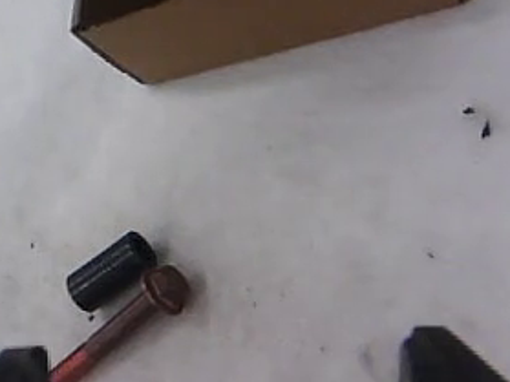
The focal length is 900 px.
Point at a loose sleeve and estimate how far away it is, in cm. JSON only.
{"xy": [108, 269], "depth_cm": 34.3}
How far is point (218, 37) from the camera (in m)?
0.34
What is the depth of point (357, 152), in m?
0.32
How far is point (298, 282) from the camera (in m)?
0.31
